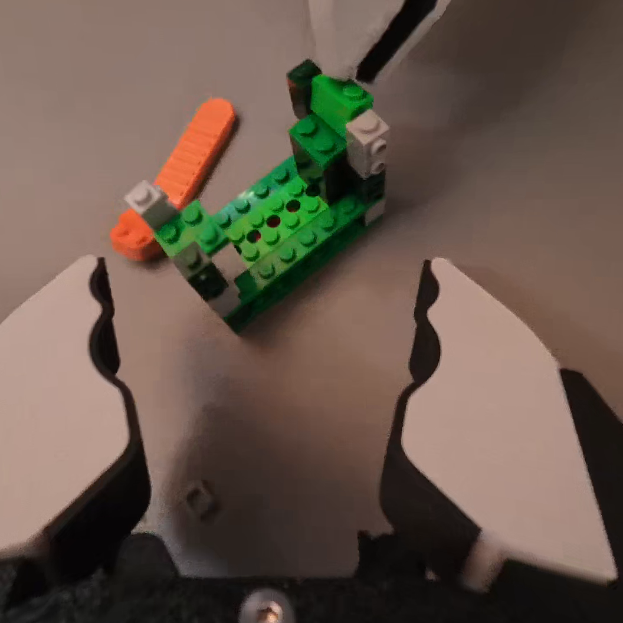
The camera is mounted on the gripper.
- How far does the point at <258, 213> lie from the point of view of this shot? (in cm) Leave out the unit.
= 14.9
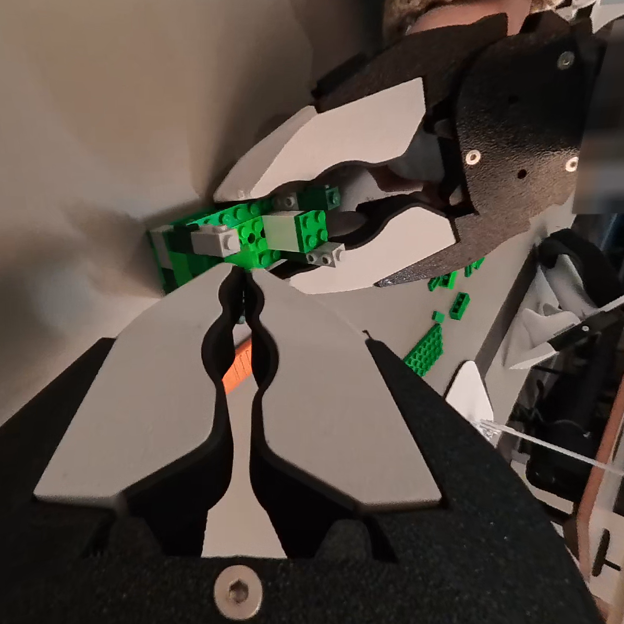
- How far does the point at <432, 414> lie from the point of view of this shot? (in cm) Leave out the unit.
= 8.3
